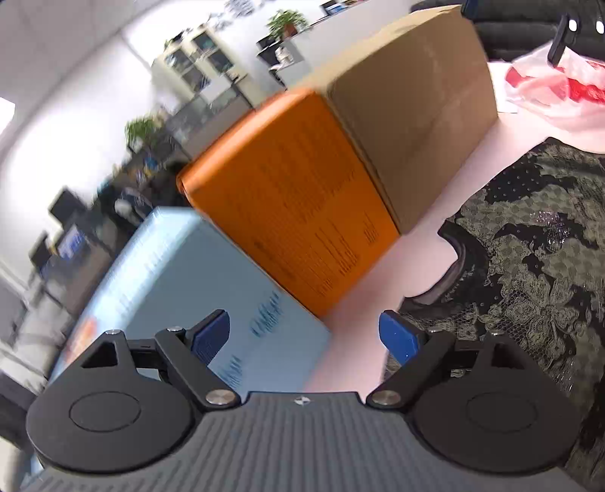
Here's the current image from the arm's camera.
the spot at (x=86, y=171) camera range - 310.4 centimetres
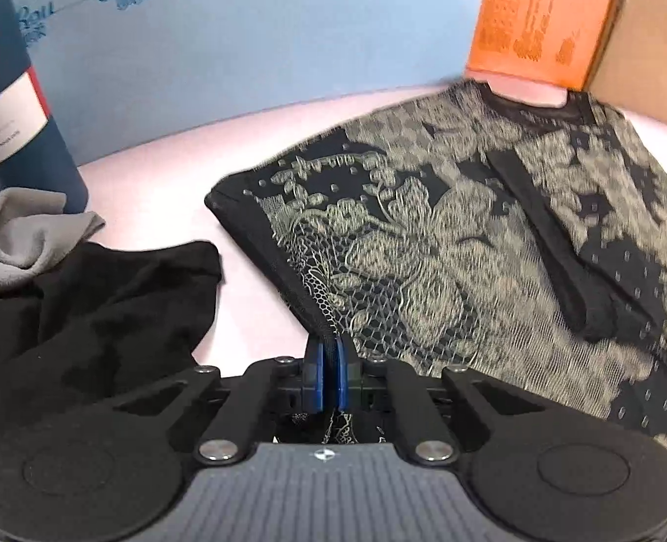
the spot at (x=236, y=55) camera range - 25.5 centimetres
